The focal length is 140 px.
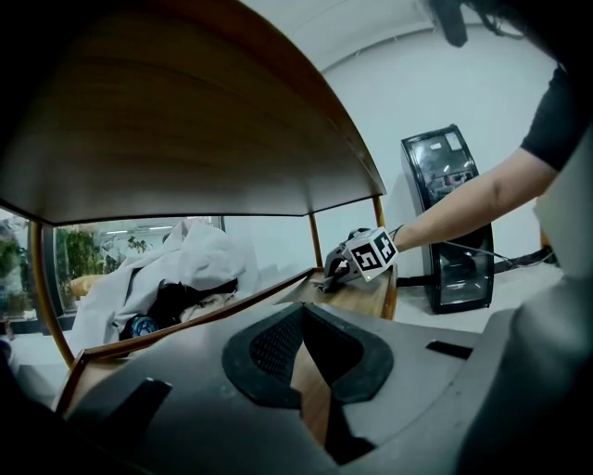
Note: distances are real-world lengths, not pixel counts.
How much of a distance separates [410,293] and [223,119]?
138.7 centimetres

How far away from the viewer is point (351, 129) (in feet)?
0.268

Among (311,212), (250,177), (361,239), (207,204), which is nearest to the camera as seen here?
(250,177)

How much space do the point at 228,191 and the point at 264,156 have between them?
0.286 feet

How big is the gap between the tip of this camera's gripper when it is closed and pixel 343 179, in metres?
0.170

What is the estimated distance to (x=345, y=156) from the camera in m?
0.123

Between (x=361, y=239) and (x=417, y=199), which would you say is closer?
(x=361, y=239)

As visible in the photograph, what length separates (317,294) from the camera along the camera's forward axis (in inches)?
13.24

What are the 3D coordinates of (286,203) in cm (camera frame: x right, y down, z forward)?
(-2.7, -6.9, 29.5)

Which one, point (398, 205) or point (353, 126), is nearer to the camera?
point (353, 126)

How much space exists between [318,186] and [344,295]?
0.774 feet

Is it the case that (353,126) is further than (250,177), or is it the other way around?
(250,177)

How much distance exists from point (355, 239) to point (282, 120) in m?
0.245

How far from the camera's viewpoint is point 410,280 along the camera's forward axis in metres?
1.014

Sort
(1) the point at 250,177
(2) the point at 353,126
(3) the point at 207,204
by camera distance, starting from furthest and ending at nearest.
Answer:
(3) the point at 207,204 → (1) the point at 250,177 → (2) the point at 353,126

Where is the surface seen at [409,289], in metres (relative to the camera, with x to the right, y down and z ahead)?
(0.933, 0.462, 0.974)

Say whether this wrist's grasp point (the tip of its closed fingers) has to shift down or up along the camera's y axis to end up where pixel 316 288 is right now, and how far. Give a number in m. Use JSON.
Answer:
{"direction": "down", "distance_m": 0.093}

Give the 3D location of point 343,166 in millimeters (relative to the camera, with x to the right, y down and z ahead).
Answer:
(50, -79, 147)

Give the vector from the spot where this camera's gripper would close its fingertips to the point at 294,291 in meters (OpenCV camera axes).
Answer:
(-0.023, 0.110, 0.281)

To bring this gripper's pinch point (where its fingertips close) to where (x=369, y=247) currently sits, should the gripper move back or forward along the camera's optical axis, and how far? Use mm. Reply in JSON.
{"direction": "forward", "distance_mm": 129}

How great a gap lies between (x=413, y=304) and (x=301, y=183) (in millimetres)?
1166

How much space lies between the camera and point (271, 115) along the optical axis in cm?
6.4

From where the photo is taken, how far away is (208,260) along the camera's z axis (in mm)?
356

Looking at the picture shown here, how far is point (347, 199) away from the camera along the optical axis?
0.355m

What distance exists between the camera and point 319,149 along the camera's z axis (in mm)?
108

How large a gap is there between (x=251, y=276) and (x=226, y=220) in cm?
34.4

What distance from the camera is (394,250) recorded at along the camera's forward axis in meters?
0.250
